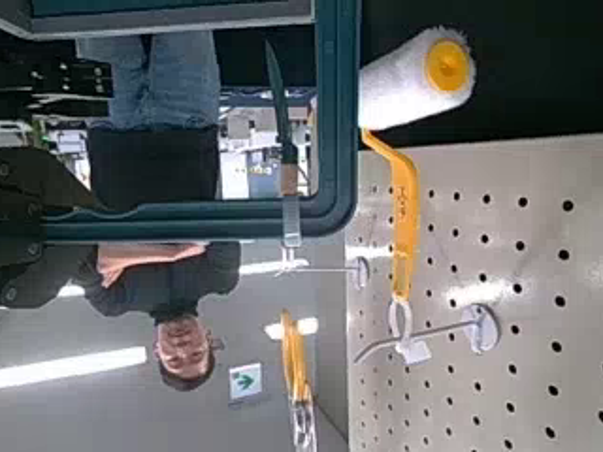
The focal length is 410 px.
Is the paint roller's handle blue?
No, it's yellow.
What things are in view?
Paint roller, pegboard, hooks, knife-like tool, teal frame, person, green arrow sign, ceiling lights
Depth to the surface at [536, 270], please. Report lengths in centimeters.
27.1 cm
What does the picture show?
An upside-down view of a room with a person standing in the background, a paint roller with a yellow handle and other tools hanging near a pegboard, and a dark teal frame in front.
